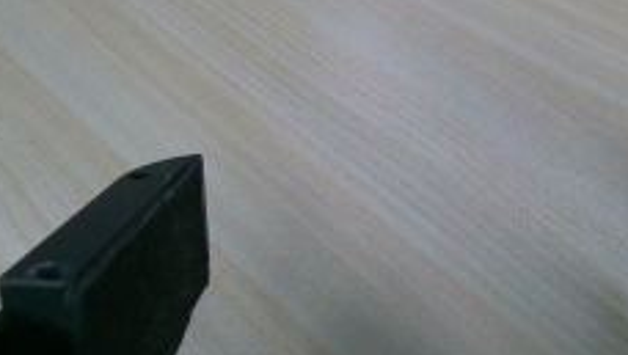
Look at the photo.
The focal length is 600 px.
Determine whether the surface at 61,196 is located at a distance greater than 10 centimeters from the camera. yes
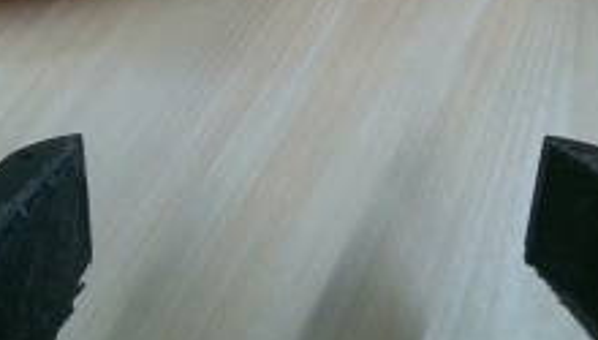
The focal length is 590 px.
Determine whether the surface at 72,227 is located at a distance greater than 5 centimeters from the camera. yes
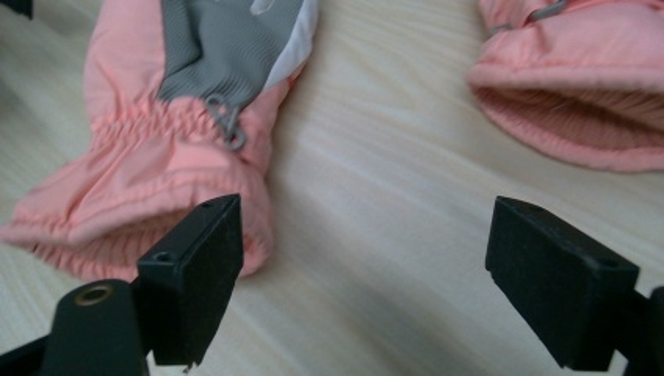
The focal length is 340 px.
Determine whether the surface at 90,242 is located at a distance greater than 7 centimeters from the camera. yes
